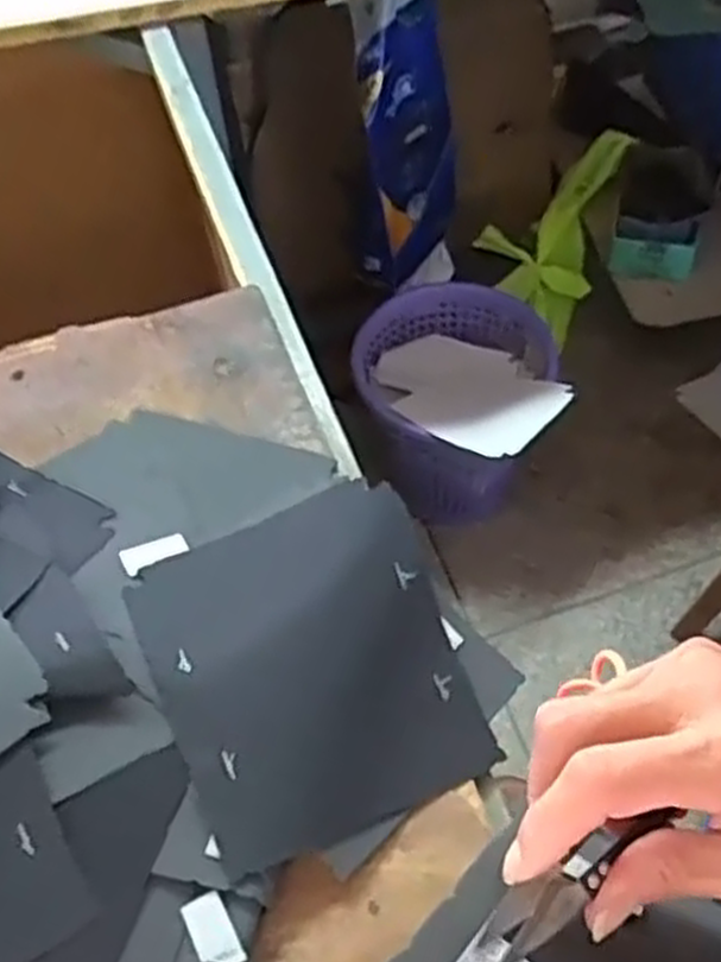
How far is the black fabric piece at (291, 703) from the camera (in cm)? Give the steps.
Opposite edges: (252, 526), (373, 829)
Actual span ≈ 17.9 cm
Apparent span = √((373 − 252)² + (829 − 526)²) = 326 px
Focal length ≈ 940 px
Depth = focal length × actual span ÷ apparent span = 940 × 17.9 ÷ 326 = 51.6 cm
